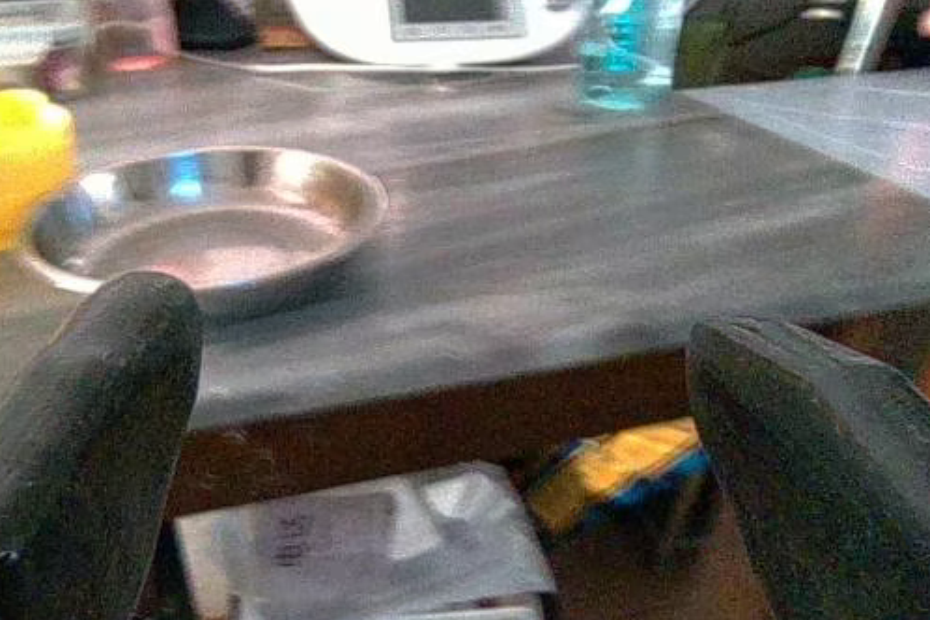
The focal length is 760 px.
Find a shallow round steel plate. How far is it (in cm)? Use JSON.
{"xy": [247, 223], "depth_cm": 39.0}
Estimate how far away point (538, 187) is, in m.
0.449
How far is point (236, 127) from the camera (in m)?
0.553
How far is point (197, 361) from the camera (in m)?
0.101
